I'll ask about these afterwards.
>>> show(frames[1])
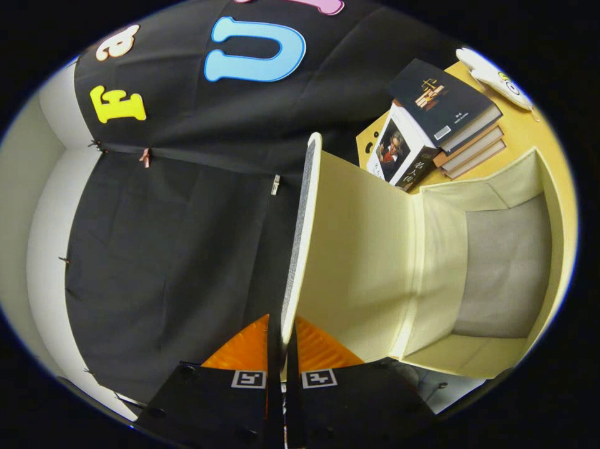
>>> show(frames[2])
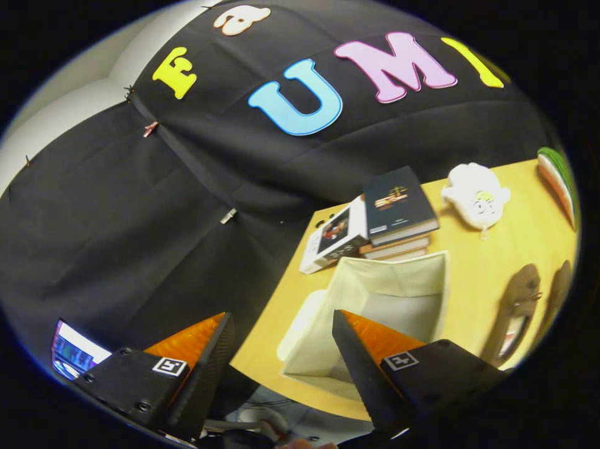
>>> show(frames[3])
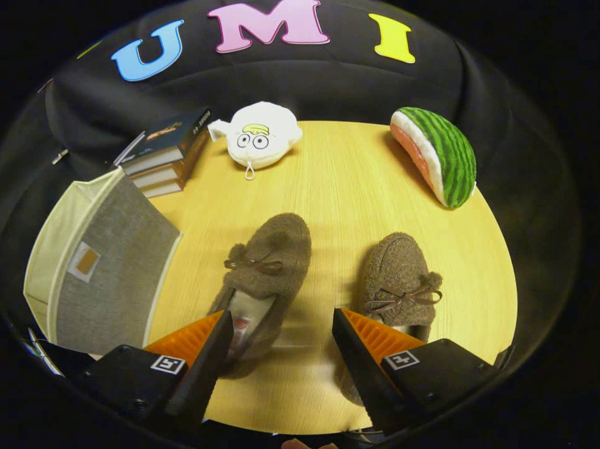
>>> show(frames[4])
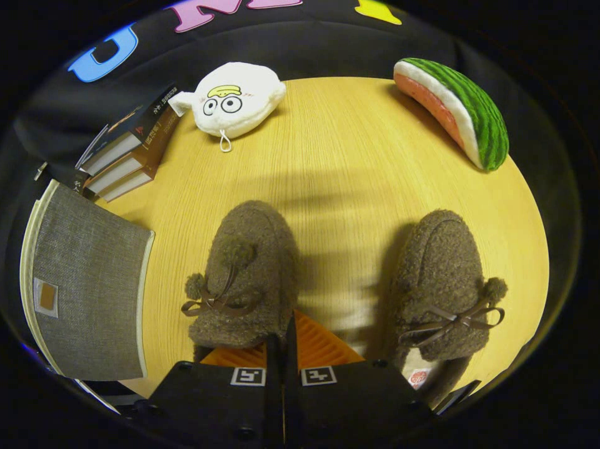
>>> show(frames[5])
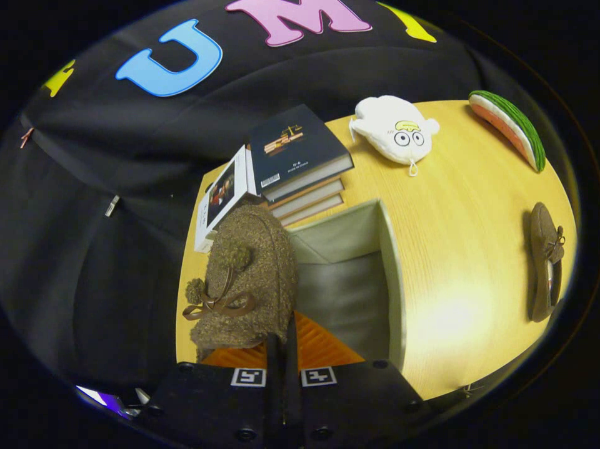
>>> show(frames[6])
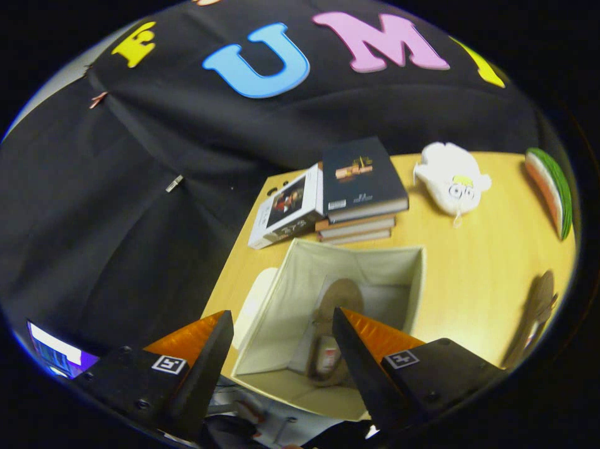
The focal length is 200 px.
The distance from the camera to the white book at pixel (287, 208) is 52.7cm.
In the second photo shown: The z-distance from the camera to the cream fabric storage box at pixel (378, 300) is 39.1cm.
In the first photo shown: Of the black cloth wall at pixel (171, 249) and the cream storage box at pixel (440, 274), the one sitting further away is the black cloth wall.
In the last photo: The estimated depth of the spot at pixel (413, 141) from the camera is 58.7cm.
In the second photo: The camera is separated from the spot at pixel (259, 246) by 112.8cm.
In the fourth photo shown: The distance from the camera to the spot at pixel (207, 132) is 26.4cm.
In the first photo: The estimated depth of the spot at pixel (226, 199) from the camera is 89.5cm.
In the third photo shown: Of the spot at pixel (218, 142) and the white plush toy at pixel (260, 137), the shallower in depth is the white plush toy at pixel (260, 137).
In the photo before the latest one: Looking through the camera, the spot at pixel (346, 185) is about 42.0cm away.
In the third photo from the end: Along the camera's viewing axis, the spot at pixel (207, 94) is 22.8cm out.
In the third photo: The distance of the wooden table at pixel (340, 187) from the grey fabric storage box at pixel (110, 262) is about 37.8cm.
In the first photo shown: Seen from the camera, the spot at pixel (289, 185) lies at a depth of 101.5cm.
